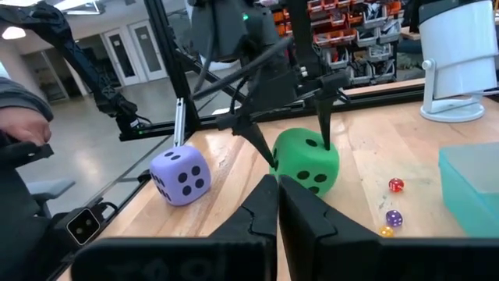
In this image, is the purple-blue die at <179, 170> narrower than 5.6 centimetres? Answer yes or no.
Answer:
No.
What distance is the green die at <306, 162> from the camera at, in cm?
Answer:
About 33.5 centimetres.
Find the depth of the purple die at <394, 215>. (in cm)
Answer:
About 30.7 centimetres.
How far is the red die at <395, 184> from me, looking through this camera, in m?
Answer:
About 0.356 metres.
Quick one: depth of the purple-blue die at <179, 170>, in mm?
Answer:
About 408 millimetres.
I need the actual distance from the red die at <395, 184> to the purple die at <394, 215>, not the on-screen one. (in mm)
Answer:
About 65 millimetres.
